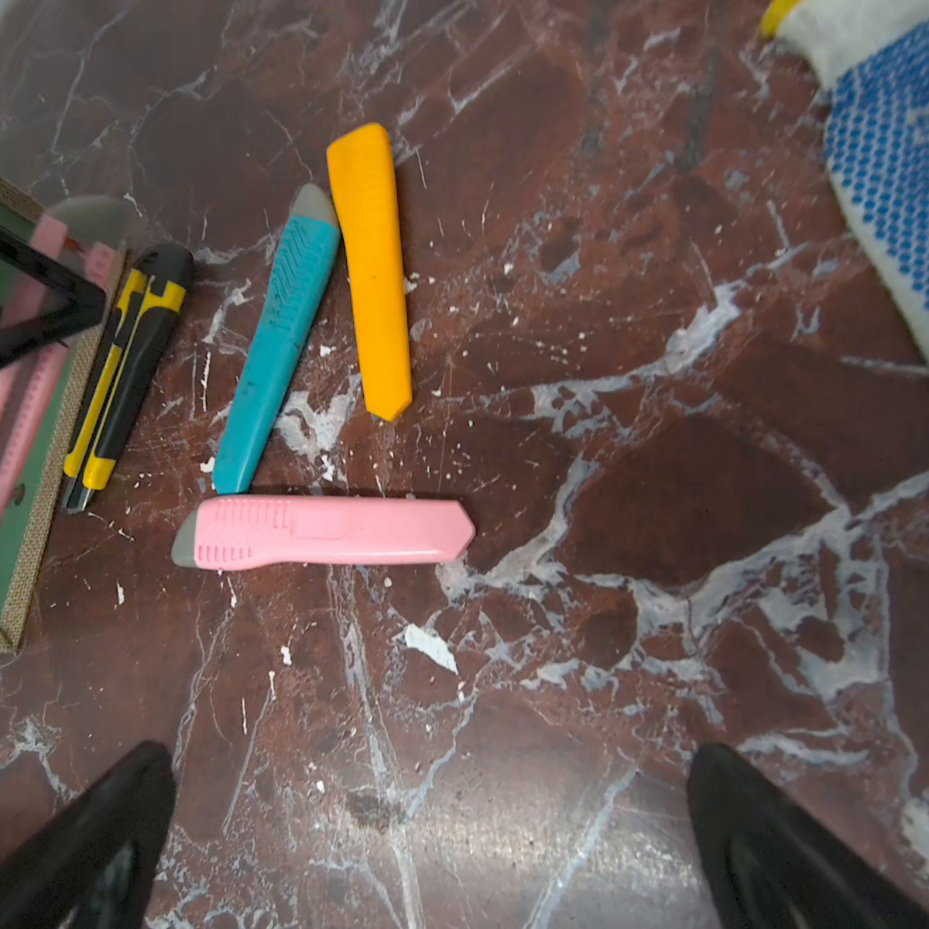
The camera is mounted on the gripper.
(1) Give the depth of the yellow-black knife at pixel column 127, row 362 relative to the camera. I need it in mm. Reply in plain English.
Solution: In camera coordinates, the yellow-black knife at pixel column 127, row 362 has a depth of 302 mm.
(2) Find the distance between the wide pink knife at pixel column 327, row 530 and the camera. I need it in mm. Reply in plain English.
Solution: The wide pink knife at pixel column 327, row 530 has a depth from the camera of 239 mm.
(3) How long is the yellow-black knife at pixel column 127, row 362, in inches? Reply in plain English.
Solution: Lengthwise, the yellow-black knife at pixel column 127, row 362 comes in at around 6.2 in.
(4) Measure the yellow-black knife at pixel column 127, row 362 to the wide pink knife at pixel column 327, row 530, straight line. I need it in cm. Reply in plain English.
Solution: In the real scene, the yellow-black knife at pixel column 127, row 362 and the wide pink knife at pixel column 327, row 530 are separated by 16.4 cm, point to point.
